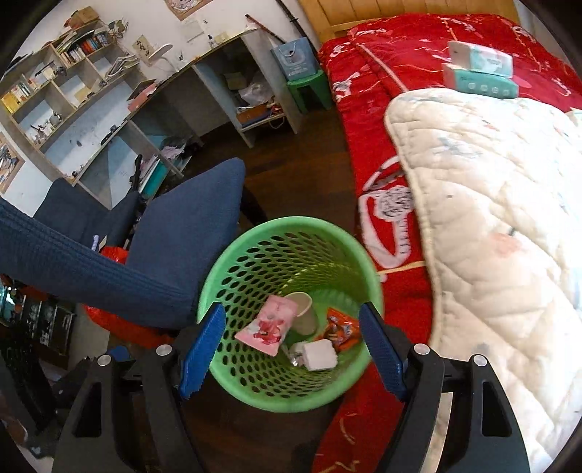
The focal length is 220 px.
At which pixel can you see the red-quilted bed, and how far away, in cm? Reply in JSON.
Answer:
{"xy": [367, 120], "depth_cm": 38.9}

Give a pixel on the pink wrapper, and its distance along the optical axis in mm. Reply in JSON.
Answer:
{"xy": [266, 328], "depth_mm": 377}

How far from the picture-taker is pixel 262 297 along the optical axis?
44.0 centimetres

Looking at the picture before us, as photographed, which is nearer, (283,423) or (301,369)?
(301,369)

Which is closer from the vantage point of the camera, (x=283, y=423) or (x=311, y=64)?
(x=283, y=423)

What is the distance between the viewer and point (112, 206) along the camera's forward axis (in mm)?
1300

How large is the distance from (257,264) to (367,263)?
20.4cm

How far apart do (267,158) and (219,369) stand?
1263mm

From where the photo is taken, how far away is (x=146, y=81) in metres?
1.192

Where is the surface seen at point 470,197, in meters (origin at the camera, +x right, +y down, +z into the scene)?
(0.158, -0.044, 0.146)

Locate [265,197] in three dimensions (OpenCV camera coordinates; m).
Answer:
(-0.128, -0.258, 1.131)

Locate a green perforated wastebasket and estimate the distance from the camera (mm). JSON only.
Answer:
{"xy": [233, 368], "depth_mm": 297}

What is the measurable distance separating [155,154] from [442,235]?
6.436 ft

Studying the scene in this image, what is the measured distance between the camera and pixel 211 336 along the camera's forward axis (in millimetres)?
93

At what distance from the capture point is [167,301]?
0.311 metres

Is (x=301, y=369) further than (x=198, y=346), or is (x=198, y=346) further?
(x=301, y=369)

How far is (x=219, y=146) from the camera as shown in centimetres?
172.7

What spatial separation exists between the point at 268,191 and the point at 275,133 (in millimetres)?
571

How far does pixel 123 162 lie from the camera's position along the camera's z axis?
1345 millimetres

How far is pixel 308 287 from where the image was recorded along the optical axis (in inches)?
19.97
